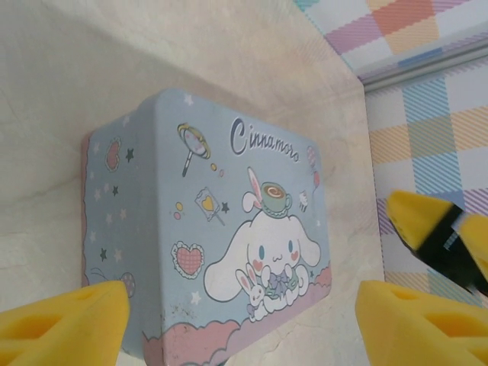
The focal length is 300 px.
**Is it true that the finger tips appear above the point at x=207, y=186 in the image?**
No.

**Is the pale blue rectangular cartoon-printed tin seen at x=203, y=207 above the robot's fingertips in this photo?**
Yes.

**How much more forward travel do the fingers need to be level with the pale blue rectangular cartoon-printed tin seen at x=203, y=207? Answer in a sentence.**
The pale blue rectangular cartoon-printed tin is 5.6 centimeters ahead.

